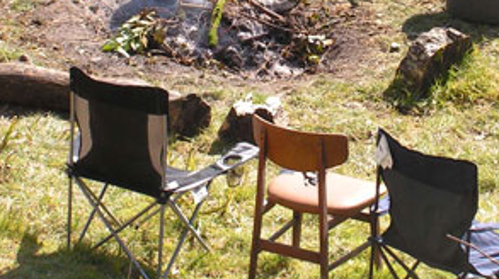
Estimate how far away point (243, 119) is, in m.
6.250
